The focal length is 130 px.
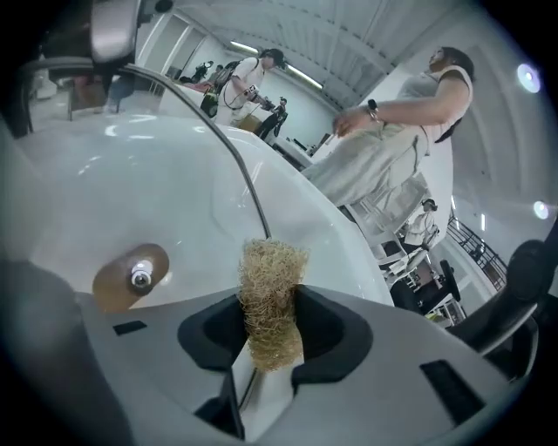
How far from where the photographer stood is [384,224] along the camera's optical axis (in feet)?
2.344

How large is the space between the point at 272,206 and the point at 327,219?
11.2cm

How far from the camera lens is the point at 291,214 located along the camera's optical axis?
0.863 feet

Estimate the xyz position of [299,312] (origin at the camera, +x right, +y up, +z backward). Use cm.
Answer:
(1.7, -6.6, -8.2)

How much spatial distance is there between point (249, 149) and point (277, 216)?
0.463ft

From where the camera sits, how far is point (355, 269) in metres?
0.171

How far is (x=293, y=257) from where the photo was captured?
0.333 ft

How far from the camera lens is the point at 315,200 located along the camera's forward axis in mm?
265

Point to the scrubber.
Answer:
(272, 278)

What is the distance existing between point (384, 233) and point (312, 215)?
73.6 centimetres

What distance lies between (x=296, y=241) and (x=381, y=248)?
815mm

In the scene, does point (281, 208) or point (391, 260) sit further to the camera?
point (391, 260)

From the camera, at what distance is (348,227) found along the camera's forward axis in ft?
0.924

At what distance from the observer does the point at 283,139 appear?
29.42 inches

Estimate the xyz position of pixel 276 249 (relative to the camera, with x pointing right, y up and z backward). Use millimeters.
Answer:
(0, -24, -103)

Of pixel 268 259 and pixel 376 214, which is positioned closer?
pixel 268 259

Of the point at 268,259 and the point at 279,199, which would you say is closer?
the point at 268,259

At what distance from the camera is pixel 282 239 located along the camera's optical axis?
26.7 centimetres
